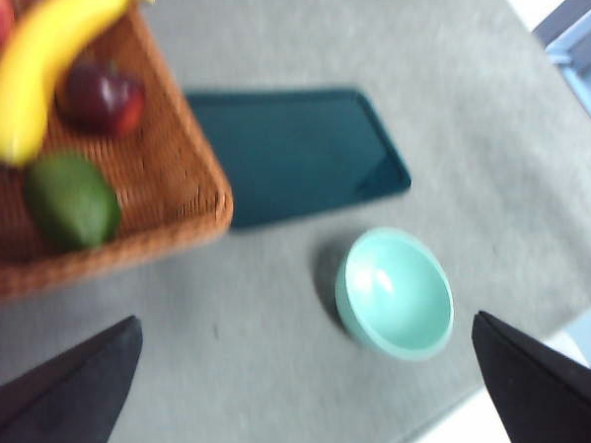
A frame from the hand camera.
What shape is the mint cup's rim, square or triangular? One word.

Round

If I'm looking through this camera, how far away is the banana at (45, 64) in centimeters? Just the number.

35.5

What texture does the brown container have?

It has a woven texture.

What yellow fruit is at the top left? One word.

Banana

